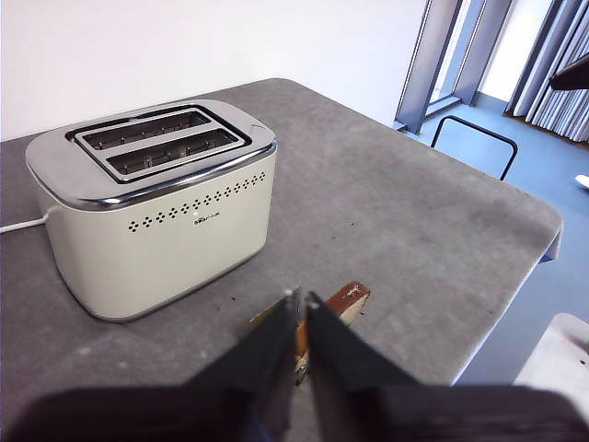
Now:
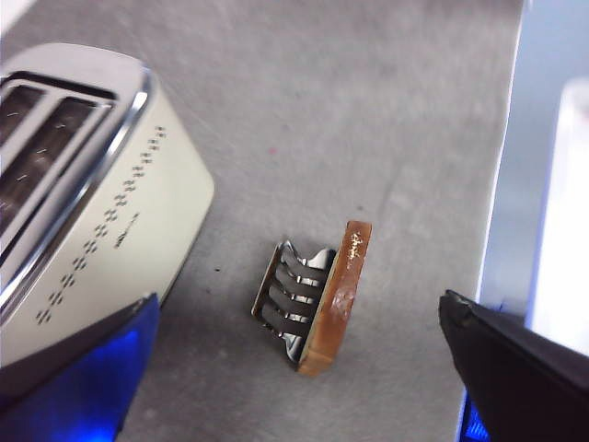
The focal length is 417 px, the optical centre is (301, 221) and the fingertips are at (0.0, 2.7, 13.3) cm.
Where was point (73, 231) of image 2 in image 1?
[181, 191]
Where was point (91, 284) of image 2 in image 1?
[166, 233]
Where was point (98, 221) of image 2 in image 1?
[199, 197]
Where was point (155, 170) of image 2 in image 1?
[244, 196]
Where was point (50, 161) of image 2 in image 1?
[186, 155]
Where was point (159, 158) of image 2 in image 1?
[250, 190]
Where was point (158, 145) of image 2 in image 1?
[255, 182]
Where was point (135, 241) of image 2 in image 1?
[206, 230]
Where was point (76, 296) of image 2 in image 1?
[157, 231]
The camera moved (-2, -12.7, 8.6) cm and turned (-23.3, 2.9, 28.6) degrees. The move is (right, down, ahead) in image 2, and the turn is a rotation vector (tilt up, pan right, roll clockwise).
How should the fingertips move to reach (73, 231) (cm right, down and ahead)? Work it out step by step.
Same point in image 1: (181, 191)
Lens distortion: small
With the camera's turn undone = (181, 191) rotated by (23.3, -2.9, -28.6) degrees = (103, 89)
Parallax in y = 89 − 231 = -142 px
Pixels from centre = 89 − 221 = -132 px
Depth = (focal length × move down − pixels from centre × move ahead) ÷ parallax = (417 × (-12.7) − (-132) × 8.6) ÷ (-142) = (-5295.9 − (-1135.2)) ÷ (-142) = -4160.7 ÷ (-142) = 29.3 cm
Right of the camera = (x − centre x) × depth ÷ focal length = (73 − 301) × 29.3 ÷ 417 = -16.0 cm
Down from the camera = (y − centre y) × depth ÷ focal length = (231 − 221) × 29.3 ÷ 417 = 0.7 cm
From the fingertips = (right, down, depth) − fingertips = (-16.0, 0.7, 29.3) − (0.0, 2.7, 13.3) = (-16.0, -2.0, 16.0) cm
Would closing now pinch that exact spot? no
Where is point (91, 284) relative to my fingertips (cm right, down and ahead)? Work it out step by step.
Same point in image 1: (166, 233)
Lens distortion: small
With the camera's turn undone = (166, 233) rotated by (23.3, -2.9, -28.6) degrees = (118, 137)
Parallax in y = 137 − 284 = -147 px
Pixels from centre = 137 − 221 = -84 px
Depth = (focal length × move down − pixels from centre × move ahead) ÷ parallax = (417 × (-12.7) − (-84) × 8.6) ÷ (-147) = (-5295.9 − (-722.4)) ÷ (-147) = -4573.5 ÷ (-147) = 31.1 cm
Right of the camera = (x − centre x) × depth ÷ focal length = (91 − 301) × 31.1 ÷ 417 = -15.7 cm
Down from the camera = (y − centre y) × depth ÷ focal length = (284 − 221) × 31.1 ÷ 417 = 4.7 cm
From the fingertips = (right, down, depth) − fingertips = (-15.7, 4.7, 31.1) − (0.0, 2.7, 13.3) = (-15.7, 2.0, 17.8) cm
Would closing now pinch that exact spot? no
